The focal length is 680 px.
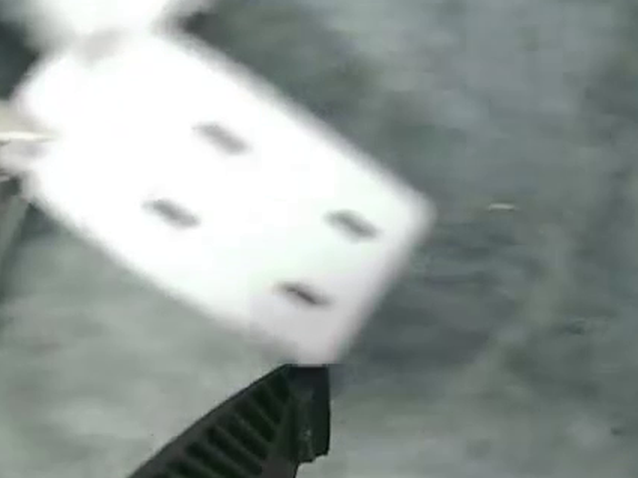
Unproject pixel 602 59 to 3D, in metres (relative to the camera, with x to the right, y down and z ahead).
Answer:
(0.047, -0.030, 0.110)

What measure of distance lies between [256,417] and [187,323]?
0.088 feet

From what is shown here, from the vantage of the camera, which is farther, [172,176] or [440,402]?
[440,402]

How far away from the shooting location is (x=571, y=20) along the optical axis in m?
0.11

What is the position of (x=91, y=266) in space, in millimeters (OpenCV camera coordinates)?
(-40, 5, 125)

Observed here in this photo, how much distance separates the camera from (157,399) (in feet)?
0.42

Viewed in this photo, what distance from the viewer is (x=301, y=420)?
109mm

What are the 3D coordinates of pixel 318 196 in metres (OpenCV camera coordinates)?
(0.000, -0.006, 0.096)

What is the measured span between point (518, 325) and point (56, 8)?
9.0 centimetres

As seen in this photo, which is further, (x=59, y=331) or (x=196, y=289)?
(x=59, y=331)

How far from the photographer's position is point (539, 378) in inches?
4.65

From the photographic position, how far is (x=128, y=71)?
96 mm

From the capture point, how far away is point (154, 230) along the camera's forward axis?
0.10m

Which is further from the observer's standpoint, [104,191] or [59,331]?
[59,331]

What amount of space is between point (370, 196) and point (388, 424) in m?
0.05

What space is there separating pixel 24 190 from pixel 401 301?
6.9 centimetres

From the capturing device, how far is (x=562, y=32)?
0.11 metres

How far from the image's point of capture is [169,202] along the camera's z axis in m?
0.10

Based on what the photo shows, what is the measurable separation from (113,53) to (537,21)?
6.6 centimetres

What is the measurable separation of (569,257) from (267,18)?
6.6 centimetres

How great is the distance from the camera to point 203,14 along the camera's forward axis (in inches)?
4.63
